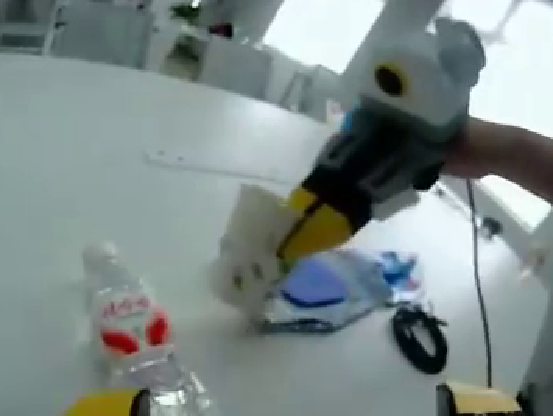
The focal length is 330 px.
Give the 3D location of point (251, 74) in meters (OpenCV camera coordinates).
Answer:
(-0.137, -0.741, 1.713)

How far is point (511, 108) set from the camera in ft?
6.409

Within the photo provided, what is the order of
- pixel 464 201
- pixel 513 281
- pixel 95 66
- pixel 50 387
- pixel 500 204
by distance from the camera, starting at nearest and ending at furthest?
1. pixel 50 387
2. pixel 95 66
3. pixel 513 281
4. pixel 500 204
5. pixel 464 201

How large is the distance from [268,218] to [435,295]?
47.9 cm

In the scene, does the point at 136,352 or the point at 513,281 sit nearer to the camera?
the point at 136,352

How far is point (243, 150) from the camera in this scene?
0.685 meters

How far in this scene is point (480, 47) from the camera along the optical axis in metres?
0.165

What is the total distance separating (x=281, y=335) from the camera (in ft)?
1.018

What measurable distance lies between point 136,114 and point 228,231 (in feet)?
1.613

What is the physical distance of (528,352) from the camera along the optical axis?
1.836 ft

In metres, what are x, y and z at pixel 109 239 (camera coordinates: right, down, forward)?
(-0.172, 0.028, 0.309)

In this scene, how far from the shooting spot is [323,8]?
346.6 centimetres

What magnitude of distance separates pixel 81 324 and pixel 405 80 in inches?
11.41

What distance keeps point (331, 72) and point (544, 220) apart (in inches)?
68.93

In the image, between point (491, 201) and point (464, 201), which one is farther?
point (464, 201)

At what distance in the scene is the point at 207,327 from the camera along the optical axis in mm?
278

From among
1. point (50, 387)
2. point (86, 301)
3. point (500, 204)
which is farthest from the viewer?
point (500, 204)

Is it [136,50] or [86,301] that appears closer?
[86,301]

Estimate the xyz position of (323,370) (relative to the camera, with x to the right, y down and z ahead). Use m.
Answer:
(0.046, 0.158, 0.294)

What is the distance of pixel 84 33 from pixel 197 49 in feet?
9.005

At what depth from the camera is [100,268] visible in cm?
22.5

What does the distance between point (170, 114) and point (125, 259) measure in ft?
1.516

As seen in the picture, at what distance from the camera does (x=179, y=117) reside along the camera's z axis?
2.246ft
